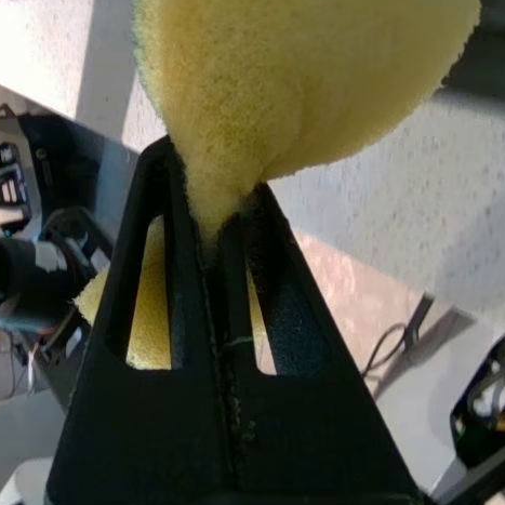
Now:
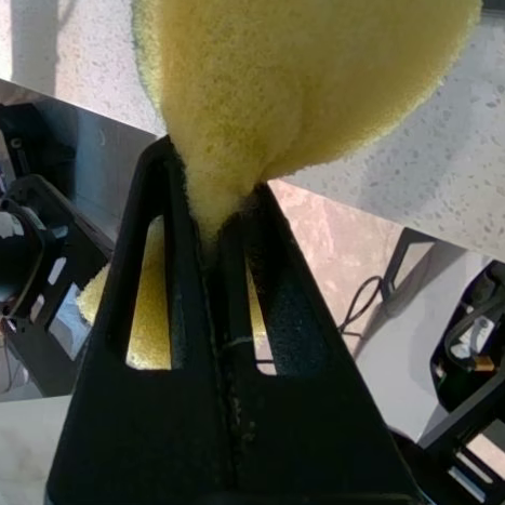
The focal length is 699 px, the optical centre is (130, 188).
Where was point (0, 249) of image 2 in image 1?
[45, 283]
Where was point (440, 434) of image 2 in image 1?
[459, 493]
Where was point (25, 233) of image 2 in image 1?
[68, 267]
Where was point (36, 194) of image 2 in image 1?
[78, 225]
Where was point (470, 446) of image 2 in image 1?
out of view
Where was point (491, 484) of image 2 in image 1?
out of view
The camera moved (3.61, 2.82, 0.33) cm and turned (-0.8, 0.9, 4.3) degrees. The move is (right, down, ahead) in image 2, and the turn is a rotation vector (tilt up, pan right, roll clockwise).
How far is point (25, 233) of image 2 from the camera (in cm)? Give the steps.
In image 1: (68, 267)
Lens distortion: small
With the camera's turn undone = (68, 267) rotated by (0.8, -0.9, -4.3) degrees = (63, 262)
Parallax in x = 63 - 25 = 38 px
Pixels from centre = 63 - 130 = -67 px
Depth = (focal length · move right - pixels from centre · move ahead) / parallax = (699 · 3.61 - (-67) · 0.33) / 38 = (2523.39 - (-22.11)) / 38 = 2545.5 / 38 = 67.0 cm
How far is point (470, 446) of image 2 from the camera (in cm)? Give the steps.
In image 1: out of view, so can't triangulate
Depth ≈ 92.8 cm
